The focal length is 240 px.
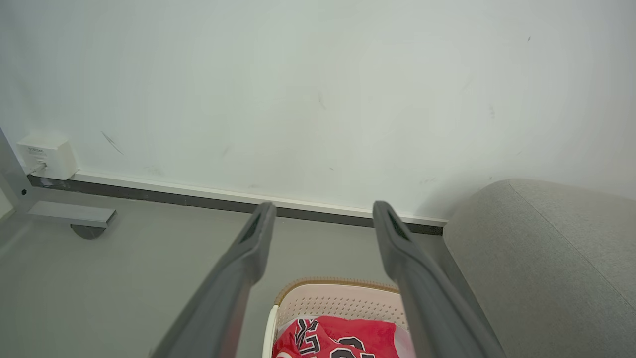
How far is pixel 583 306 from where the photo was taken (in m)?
0.360

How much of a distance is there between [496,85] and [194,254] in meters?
0.827

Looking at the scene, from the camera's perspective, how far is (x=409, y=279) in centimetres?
7.2

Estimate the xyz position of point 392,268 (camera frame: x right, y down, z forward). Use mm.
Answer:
(25, 27, 84)

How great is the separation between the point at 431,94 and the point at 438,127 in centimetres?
9.4

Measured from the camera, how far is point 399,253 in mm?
79

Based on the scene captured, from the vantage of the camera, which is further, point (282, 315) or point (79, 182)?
point (79, 182)

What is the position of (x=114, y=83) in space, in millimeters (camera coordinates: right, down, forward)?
(-431, -226, 495)

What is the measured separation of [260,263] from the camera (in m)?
0.086

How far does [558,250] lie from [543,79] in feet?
1.334

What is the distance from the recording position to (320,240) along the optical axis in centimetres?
72.5

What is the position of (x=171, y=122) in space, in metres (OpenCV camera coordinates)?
(-0.341, -0.158, 0.557)

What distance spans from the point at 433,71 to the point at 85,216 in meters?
0.830

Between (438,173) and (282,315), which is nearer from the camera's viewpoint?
(282,315)

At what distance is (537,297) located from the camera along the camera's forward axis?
423mm

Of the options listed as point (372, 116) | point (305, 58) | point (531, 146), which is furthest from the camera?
point (531, 146)

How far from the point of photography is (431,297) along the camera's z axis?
0.210 ft

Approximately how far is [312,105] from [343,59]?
0.115 m

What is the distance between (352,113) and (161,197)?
57.1 centimetres

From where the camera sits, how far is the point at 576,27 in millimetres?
484

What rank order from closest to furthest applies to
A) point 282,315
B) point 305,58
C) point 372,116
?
1. point 282,315
2. point 305,58
3. point 372,116

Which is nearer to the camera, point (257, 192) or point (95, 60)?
point (95, 60)

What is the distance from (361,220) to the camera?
796mm
